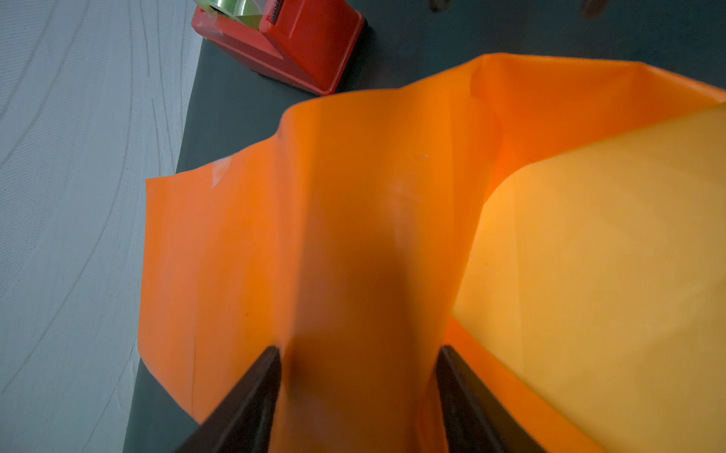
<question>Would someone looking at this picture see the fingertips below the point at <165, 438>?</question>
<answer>no</answer>
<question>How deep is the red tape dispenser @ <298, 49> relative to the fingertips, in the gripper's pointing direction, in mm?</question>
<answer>135</answer>
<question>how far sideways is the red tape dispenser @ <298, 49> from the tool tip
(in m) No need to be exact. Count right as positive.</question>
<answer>-0.04</answer>
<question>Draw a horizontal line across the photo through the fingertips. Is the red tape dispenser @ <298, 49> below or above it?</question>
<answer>above</answer>
